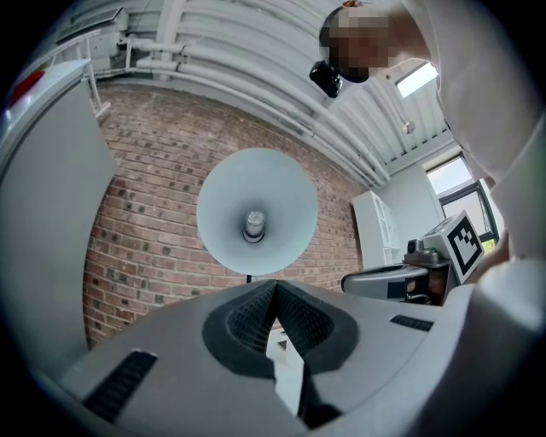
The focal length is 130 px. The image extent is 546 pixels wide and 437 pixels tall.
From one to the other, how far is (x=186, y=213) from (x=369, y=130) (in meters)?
2.511

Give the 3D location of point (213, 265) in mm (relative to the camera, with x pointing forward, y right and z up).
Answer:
(597, -304, -251)

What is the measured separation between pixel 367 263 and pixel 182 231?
1624 mm

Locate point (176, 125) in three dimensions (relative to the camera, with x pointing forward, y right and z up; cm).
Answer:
(68.3, -70.3, 65.6)

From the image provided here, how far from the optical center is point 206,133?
80.0 centimetres

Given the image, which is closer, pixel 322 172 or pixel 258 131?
pixel 258 131

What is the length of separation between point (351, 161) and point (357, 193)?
517 millimetres

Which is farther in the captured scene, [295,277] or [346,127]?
[346,127]

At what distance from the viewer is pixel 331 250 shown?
1.078 metres

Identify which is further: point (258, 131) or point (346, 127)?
point (346, 127)

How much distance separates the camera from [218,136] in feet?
2.784

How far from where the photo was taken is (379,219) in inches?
45.94

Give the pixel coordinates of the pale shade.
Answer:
[257, 206]

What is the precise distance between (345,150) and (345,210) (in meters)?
0.825

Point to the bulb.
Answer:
(253, 226)

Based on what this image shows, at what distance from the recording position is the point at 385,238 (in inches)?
44.13

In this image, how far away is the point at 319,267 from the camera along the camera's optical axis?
3.108 feet

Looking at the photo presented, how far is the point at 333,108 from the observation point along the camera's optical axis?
1.174 meters

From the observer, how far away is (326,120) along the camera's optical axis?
1338 mm
